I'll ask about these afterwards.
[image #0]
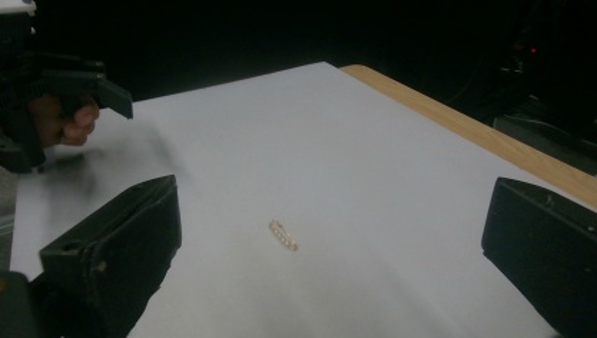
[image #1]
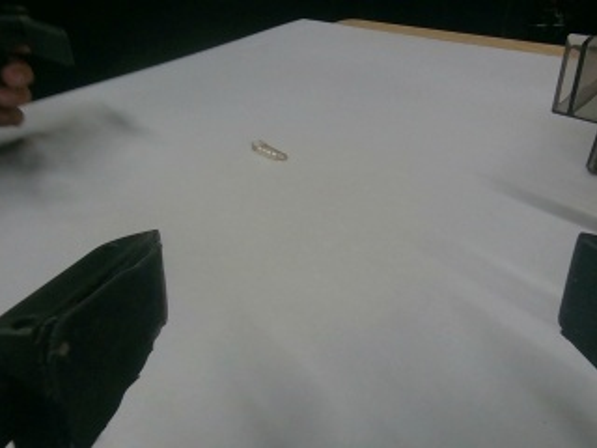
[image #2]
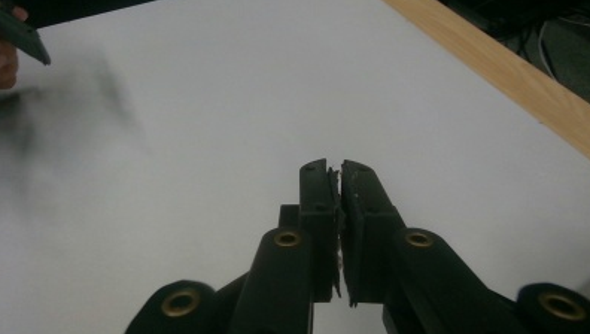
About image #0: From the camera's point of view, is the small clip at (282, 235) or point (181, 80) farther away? point (181, 80)
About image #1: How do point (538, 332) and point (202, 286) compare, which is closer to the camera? point (538, 332)
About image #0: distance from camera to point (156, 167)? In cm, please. 35.5 cm
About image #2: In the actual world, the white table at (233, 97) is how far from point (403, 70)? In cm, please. 18.6 cm
